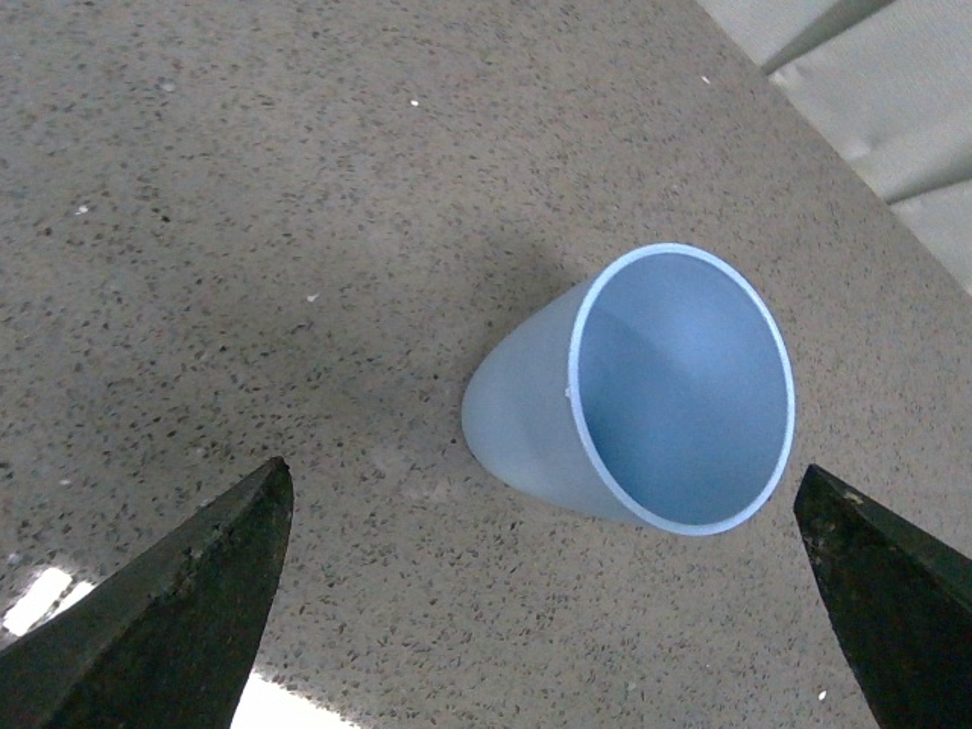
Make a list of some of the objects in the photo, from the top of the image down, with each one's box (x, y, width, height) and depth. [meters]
1. white curtain: [700, 0, 272, 293]; 0.341 m
2. light blue cup: [462, 243, 334, 292]; 0.219 m

